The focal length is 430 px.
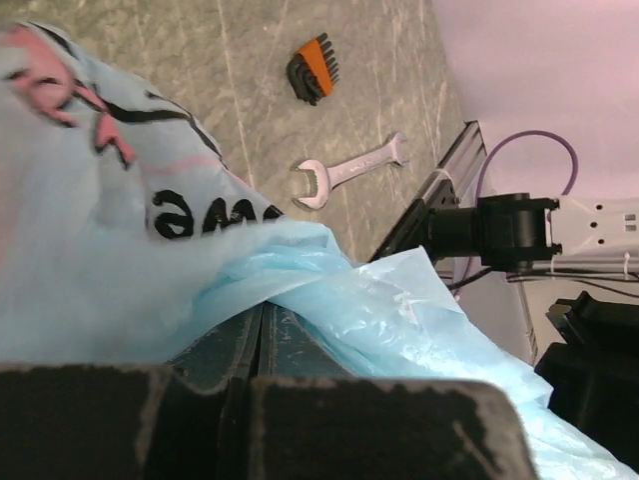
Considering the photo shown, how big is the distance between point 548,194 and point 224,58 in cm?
64.5

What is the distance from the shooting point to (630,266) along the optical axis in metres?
0.751

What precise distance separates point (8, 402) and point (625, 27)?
0.770 meters

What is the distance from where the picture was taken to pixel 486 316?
2.502 feet

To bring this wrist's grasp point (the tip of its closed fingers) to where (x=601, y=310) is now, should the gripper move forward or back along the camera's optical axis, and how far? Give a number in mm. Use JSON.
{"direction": "forward", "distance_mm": 33}

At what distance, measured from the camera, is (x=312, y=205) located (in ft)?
1.301

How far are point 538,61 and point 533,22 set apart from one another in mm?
56

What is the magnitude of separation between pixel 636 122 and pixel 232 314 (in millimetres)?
744

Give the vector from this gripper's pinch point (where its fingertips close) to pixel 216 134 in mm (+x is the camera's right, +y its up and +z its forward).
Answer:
(-60, 97, 171)

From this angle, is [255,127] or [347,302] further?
[255,127]

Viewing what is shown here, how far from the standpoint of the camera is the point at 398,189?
21.25 inches

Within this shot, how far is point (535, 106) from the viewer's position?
0.706 m

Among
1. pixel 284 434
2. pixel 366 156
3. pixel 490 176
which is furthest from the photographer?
pixel 490 176

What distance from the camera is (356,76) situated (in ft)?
1.562

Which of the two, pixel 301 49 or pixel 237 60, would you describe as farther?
pixel 301 49

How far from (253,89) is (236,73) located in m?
0.020

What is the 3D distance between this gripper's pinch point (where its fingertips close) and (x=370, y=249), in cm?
34.1

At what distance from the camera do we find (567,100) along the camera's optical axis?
67.9 centimetres

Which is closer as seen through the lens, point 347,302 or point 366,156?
point 347,302

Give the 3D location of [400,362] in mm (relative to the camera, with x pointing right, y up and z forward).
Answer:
(19, -29, 103)

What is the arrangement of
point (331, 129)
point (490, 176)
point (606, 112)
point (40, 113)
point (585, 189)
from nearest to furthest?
point (40, 113) → point (331, 129) → point (606, 112) → point (585, 189) → point (490, 176)

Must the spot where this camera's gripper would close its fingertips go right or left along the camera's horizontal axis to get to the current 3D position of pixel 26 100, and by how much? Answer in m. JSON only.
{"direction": "left", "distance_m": 0.087}

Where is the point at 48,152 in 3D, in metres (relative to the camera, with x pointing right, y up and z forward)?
(-0.098, 0.032, 0.148)

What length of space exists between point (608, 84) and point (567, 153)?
0.374 feet

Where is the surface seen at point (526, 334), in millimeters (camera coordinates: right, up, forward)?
(441, -202, 953)

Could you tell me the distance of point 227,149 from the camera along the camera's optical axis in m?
0.326

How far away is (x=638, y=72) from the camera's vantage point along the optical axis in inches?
24.34
